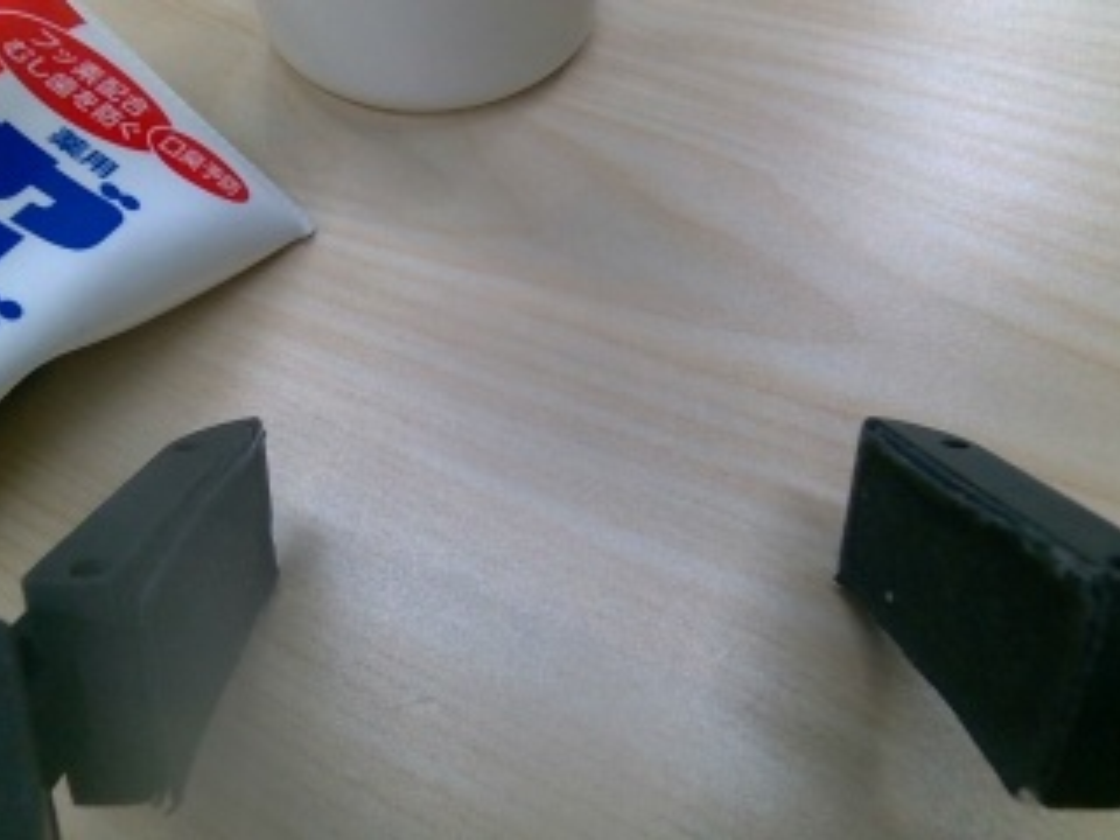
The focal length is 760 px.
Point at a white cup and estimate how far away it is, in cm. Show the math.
Position in the image: (400, 54)
Edges: (285, 56), (568, 56)
Size in pixels = 568 - 285 = 283 px
Real size ~ 5.4 cm
Distance from the camera = focal length * real size / size in pixels = 760 * 5.4 / 283 = 14.5 cm
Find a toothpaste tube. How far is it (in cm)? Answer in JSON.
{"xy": [12, 201], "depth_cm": 9.7}
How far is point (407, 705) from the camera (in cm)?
9.7
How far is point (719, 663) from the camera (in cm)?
9.9
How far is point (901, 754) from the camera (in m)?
0.094
